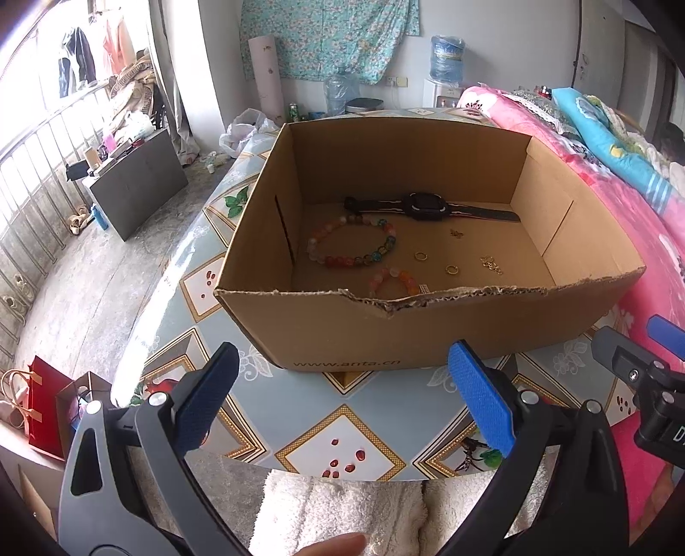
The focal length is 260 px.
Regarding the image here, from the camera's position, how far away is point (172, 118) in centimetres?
134.3

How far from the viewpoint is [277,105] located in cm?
168.9

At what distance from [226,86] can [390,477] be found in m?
2.054

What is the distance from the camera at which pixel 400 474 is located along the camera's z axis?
0.468 feet

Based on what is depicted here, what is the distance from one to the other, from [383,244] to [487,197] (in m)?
0.179

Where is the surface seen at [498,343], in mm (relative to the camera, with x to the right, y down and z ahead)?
(110, 51, 159)

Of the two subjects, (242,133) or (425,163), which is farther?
(242,133)

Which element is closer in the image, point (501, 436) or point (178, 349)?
point (501, 436)

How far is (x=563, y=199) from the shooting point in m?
0.203

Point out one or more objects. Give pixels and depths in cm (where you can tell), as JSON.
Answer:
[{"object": "beaded bracelet", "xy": [351, 246]}, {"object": "cardboard box", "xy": [428, 329], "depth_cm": 13.2}]

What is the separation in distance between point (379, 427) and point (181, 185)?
1673mm

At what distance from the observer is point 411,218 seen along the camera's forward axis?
30.1 cm

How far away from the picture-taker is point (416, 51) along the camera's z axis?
1.445 m

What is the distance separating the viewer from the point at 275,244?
20.4 cm

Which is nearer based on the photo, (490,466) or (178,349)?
(490,466)

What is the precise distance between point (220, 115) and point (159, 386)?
5.875 feet

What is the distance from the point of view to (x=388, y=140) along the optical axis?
0.264 m

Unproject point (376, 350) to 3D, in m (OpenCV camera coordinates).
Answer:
(0.019, 0.048, 0.155)
